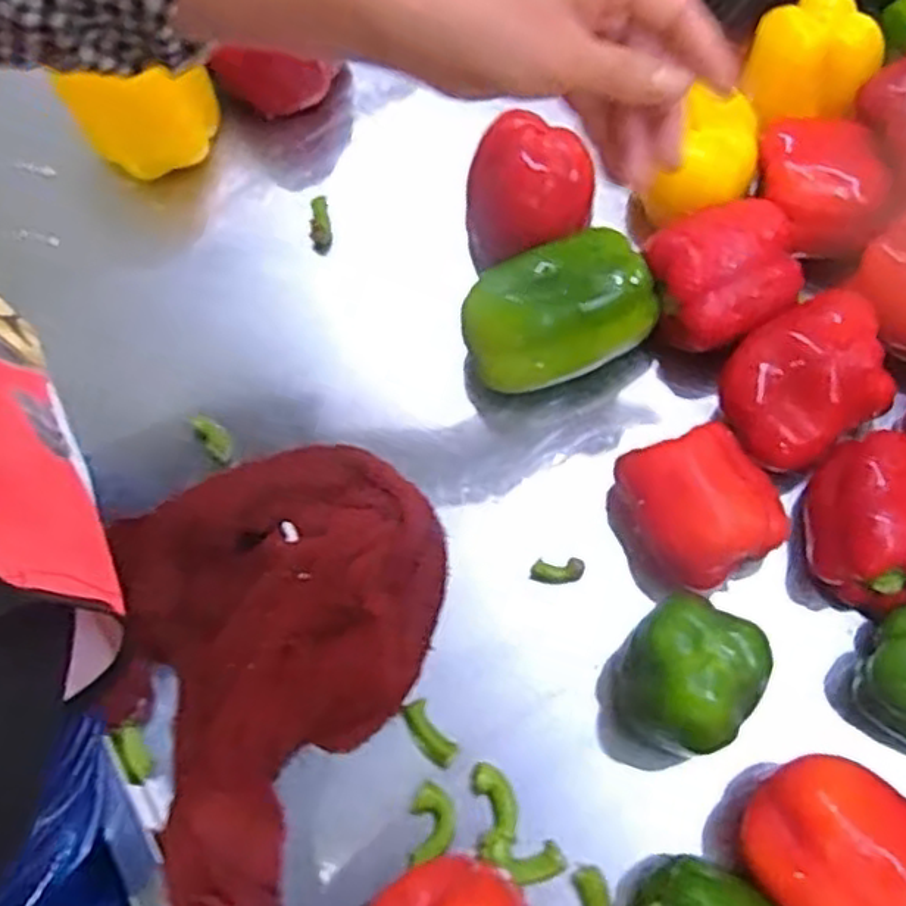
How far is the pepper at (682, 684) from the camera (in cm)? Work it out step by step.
Opposite edges: (725, 611), (657, 747)
Actual span ≈ 7.6 cm
Span in the image = √((725 - 657)² + (747 - 611)²) = 152 px
Focal length ≈ 890 px
Depth = focal length · actual span / span in the image = 890 · 7.6 / 152 = 44.5 cm
